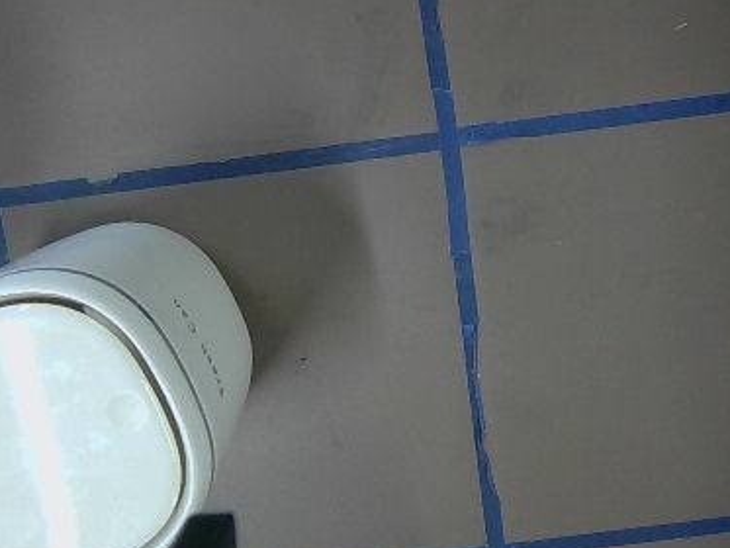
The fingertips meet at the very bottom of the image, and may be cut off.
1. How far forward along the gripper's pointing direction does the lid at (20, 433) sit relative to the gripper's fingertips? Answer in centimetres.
19.0 cm
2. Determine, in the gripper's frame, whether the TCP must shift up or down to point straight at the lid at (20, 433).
down
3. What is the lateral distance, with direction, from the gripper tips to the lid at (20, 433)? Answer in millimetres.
left 177 mm
